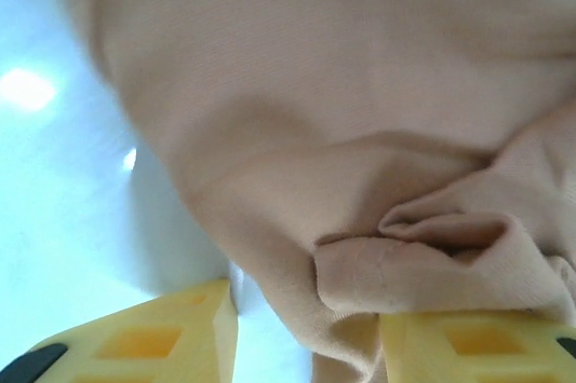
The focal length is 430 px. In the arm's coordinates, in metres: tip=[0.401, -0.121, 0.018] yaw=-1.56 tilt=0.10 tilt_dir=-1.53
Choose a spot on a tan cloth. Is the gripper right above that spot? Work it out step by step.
Tan cloth: pixel (378, 71)
Spot straight below the gripper: (310, 297)
Error right in the picture ~ 0.013 m
Error up in the picture ~ 0.050 m
Picture right, in the arm's axes = (cos(yaw), sin(yaw)) = (cos(-1.56), sin(-1.56)) = (0.011, -1.000)
Picture up, in the arm's axes = (-sin(yaw), cos(yaw)) = (1.000, 0.011)
Move = error right * picture right + error up * picture up = 0.013 * (0.011, -1.000) + 0.050 * (1.000, 0.011) = (0.050, -0.012) m
New position = tip + move = (0.401, -0.121) + (0.050, -0.012) = (0.451, -0.133) m
Distance to move = sqrt(0.050**2 + (-0.012)**2) = 0.051 m
Lined up (within 0.02 m)? 0.051 >= 0.02, so no
